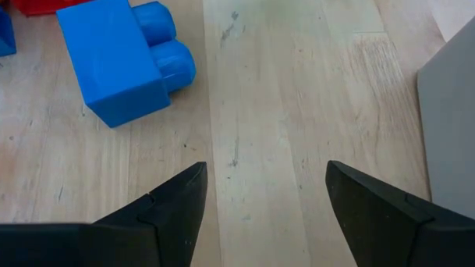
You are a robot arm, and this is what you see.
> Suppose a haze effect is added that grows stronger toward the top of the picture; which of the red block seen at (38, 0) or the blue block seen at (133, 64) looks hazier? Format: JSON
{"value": "the red block"}
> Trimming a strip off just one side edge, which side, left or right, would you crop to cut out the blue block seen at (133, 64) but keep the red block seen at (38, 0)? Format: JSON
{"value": "right"}
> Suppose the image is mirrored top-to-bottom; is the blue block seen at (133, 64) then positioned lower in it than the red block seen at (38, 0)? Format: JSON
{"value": "no"}
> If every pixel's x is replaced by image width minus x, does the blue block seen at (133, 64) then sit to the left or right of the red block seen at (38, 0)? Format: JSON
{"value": "left"}
